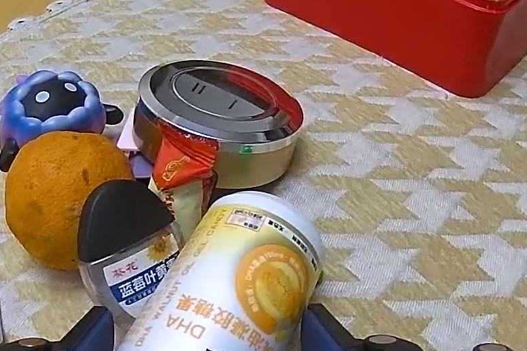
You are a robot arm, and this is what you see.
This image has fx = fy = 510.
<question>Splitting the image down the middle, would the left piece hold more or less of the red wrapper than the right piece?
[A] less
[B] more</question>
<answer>[B]</answer>
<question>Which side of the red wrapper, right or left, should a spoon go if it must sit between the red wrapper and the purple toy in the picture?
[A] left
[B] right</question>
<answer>[A]</answer>
